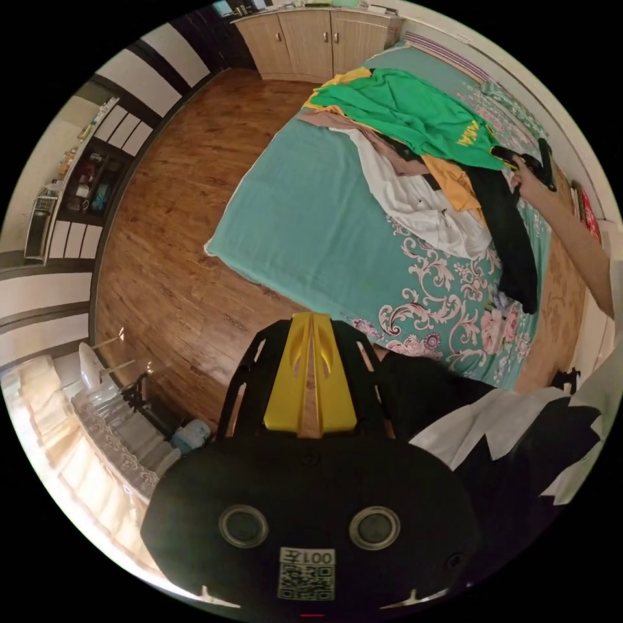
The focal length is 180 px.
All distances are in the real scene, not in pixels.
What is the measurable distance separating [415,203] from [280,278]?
0.451m

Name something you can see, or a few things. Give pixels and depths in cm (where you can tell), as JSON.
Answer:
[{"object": "green long-sleeve shirt", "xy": [403, 111]}, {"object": "bed", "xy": [305, 220], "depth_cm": 45.8}]

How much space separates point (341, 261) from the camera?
1.553 feet

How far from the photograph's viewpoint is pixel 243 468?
0.042 metres

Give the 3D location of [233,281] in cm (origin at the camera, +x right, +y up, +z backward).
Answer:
(-50.9, 21.7, -105.9)

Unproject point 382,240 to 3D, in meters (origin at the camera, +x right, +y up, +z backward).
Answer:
(0.184, 0.210, -0.457)

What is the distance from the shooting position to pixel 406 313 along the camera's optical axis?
0.485m

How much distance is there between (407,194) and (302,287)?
1.355 ft

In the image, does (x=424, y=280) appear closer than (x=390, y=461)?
No

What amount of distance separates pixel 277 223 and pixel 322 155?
26.0cm

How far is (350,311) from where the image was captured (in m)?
0.497

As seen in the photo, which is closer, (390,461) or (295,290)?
(390,461)

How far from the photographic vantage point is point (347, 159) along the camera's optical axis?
1.364ft

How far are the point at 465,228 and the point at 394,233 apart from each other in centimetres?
27.8

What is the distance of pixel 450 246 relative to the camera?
0.434m

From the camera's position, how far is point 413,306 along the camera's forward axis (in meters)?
0.480

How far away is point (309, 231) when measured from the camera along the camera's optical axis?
18.21 inches
